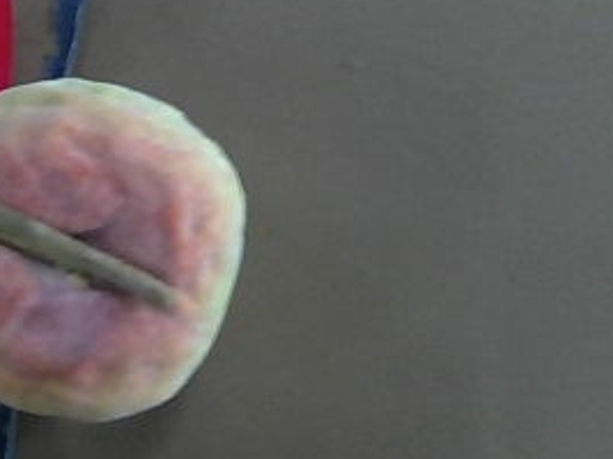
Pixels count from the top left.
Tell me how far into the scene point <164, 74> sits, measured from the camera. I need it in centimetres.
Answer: 29.3
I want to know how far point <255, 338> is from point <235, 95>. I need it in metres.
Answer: 0.067
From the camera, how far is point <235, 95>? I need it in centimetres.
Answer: 29.2
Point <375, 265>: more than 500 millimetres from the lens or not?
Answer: No.
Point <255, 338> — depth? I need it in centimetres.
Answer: 28.6
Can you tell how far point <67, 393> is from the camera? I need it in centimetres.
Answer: 22.8
